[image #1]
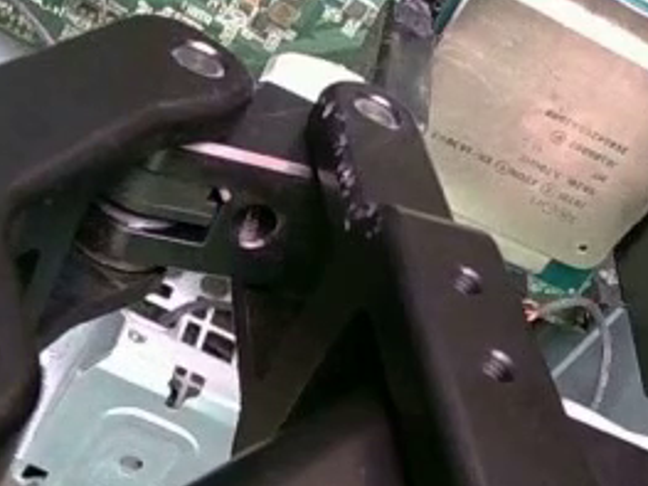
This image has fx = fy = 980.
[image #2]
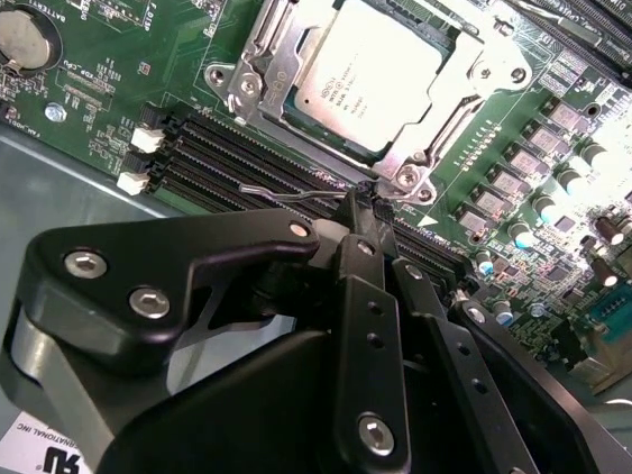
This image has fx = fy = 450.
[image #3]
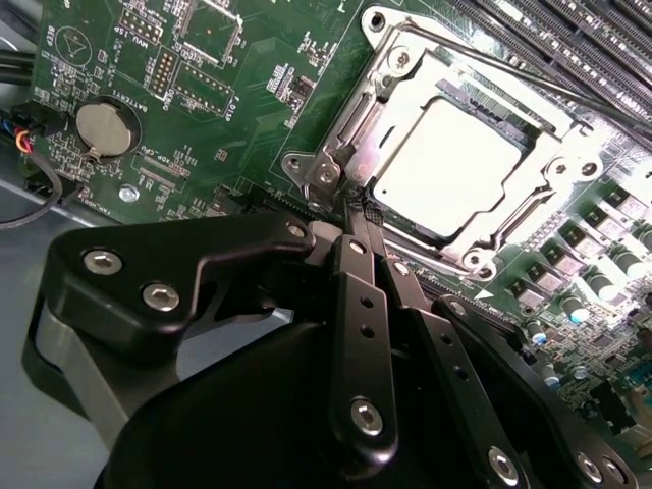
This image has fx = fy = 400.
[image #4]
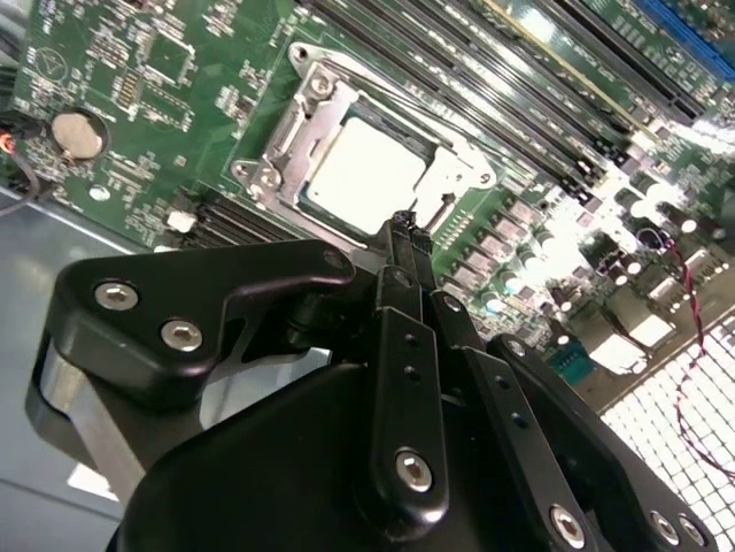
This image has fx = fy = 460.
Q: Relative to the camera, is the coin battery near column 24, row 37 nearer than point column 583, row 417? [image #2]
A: No.
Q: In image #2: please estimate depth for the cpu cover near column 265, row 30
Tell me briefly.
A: The camera is 15.1 centimetres from the cpu cover near column 265, row 30.
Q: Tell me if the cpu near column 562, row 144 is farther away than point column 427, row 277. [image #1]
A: Yes.
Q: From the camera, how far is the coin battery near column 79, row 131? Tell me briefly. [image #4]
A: 19.1 centimetres or so.
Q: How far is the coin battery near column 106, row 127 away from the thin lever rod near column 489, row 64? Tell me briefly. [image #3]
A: It's about 13.4 centimetres.
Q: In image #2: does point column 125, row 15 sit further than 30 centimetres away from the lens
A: No.
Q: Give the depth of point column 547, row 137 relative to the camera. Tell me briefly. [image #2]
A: 16.0 centimetres or so.
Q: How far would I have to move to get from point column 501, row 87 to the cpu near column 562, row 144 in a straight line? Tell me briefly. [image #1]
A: approx 1.3 centimetres
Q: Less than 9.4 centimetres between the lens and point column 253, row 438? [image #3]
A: Yes.
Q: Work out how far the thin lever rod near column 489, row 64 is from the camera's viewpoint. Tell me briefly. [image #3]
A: Depth: 13.0 centimetres.
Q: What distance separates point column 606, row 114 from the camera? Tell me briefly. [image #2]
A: 16.0 centimetres from the camera.
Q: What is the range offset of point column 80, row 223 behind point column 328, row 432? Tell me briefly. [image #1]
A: Depth difference is 2.7 centimetres.
